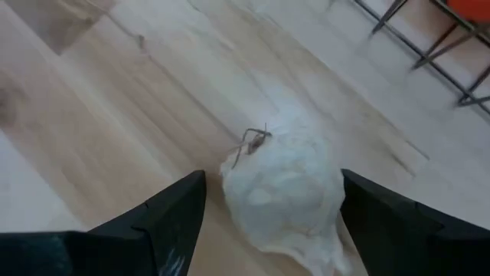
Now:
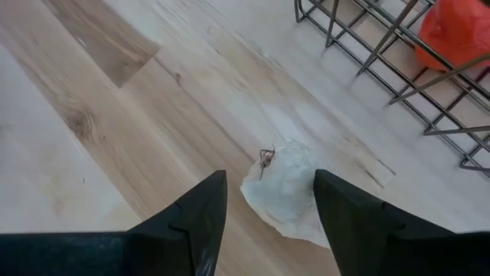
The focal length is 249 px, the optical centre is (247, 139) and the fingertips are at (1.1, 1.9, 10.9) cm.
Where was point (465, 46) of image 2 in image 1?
out of view
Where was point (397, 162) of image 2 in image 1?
[429, 142]
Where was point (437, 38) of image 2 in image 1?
out of view
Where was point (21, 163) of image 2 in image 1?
out of view
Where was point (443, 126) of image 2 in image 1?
[481, 93]
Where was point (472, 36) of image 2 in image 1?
out of view
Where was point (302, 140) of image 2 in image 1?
[307, 117]
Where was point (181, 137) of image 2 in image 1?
[146, 119]
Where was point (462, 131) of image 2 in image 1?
out of view
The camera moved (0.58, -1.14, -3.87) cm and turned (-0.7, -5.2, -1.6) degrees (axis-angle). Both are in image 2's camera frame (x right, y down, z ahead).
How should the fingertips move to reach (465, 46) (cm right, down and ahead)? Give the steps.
In image 1: out of view, so can't triangulate
Depth by eye: about 11.7 cm
Right of the camera: about 10.4 cm
Down from the camera: about -4.4 cm
Offset = (right, down, depth) - fingertips = (10.4, -4.4, 11.7) - (1.1, 1.9, 10.9) = (9.3, -6.3, 0.8) cm
Would the fingertips close on that exact spot? no
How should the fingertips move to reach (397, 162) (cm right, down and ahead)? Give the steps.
In image 1: (429, 142)
Lens distortion: small
With the camera's turn undone = (429, 142) rotated by (0.7, 5.2, 1.6) degrees = (466, 145)
Shift in x = 466 - 397 = 69 px
Pixels from centre = 466 - 247 = 219 px
Depth = (focal length * move right - pixels from centre * move ahead) / shift = (249 * 0.58 - 219 * (-3.87)) / 69 = (144.42 - (-847.53)) / 69 = 991.95 / 69 = 14.4 cm
Right of the camera = (x - centre x) * depth / focal length = (397 - 247) * 14.4 / 249 = 8.7 cm
Down from the camera = (y - centre y) * depth / focal length = (162 - 139) * 14.4 / 249 = 1.3 cm
Offset = (right, down, depth) - fingertips = (8.7, 1.3, 14.4) - (1.1, 1.9, 10.9) = (7.6, -0.6, 3.5) cm
Would the fingertips close on that exact spot? no
